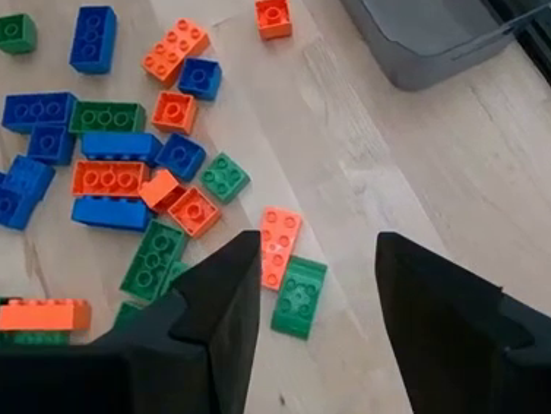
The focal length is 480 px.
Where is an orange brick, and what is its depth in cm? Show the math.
Pixel: (195, 212)
Edges: (180, 198), (209, 227)
Apparent span = sqrt((209 - 180)^2 + (227 - 198)^2) = 41 px
Actual span ≈ 3.6 cm
Distance = focal length * actual span / apparent span = 480 * 3.6 / 41 = 42.1 cm
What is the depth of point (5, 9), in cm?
51.0
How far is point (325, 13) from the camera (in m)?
0.473
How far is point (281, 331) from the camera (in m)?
0.382
